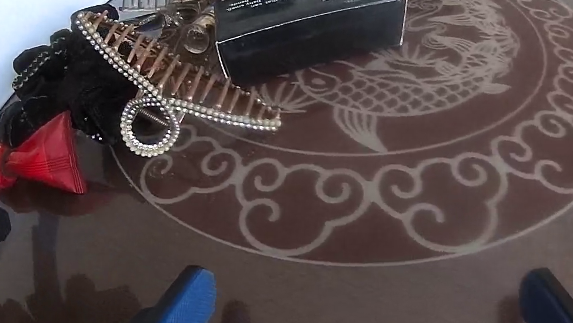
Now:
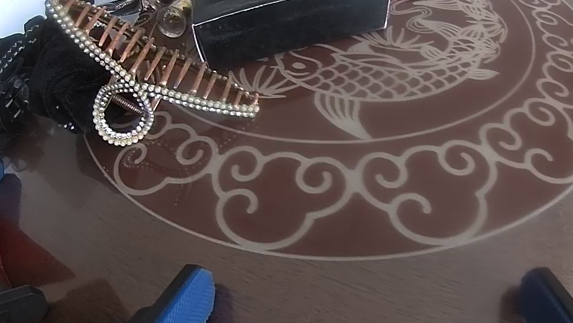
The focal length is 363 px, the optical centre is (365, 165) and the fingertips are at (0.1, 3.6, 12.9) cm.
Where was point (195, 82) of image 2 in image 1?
[219, 97]
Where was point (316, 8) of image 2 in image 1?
[334, 26]
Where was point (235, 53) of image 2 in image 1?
[256, 69]
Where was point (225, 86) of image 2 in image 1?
[248, 101]
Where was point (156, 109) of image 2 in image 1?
[182, 122]
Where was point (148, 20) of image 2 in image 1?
[171, 36]
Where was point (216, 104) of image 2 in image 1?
[239, 118]
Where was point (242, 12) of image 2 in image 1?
[263, 30]
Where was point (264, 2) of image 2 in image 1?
[284, 21]
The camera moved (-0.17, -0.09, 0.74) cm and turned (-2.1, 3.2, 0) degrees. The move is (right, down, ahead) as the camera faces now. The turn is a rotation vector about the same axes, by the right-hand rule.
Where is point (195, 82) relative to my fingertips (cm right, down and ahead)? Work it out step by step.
Same point in image 1: (219, 97)
Lens distortion: too large to triangulate
Depth by eye ≈ 13.6 cm
Right of the camera ≈ -7.1 cm
Down from the camera ≈ -3.4 cm
From the fingertips = (right, down, depth) − fingertips = (-7.1, -3.4, 13.6) − (0.1, 3.6, 12.9) = (-7.2, -7.0, 0.7) cm
Between the fingers? no
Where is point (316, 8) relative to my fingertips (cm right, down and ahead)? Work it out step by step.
Same point in image 1: (334, 26)
Lens distortion: too large to triangulate
Depth by eye ≈ 16.6 cm
Right of the camera ≈ -2.4 cm
Down from the camera ≈ -7.7 cm
From the fingertips = (right, down, depth) − fingertips = (-2.4, -7.7, 16.6) − (0.1, 3.6, 12.9) = (-2.5, -11.3, 3.7) cm
Between the fingers? no
